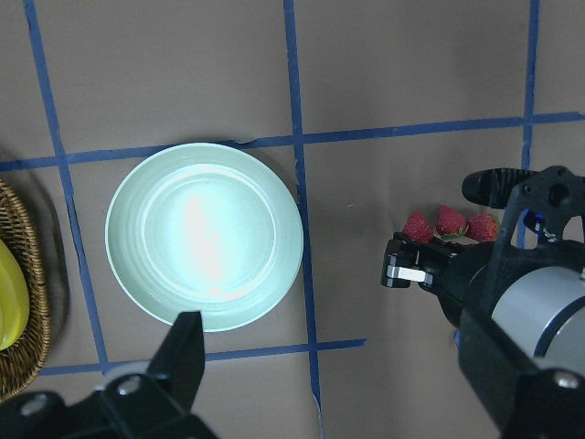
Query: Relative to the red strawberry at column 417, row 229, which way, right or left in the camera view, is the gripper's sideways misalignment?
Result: Left.
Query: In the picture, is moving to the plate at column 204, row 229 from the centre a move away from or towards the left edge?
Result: Towards.
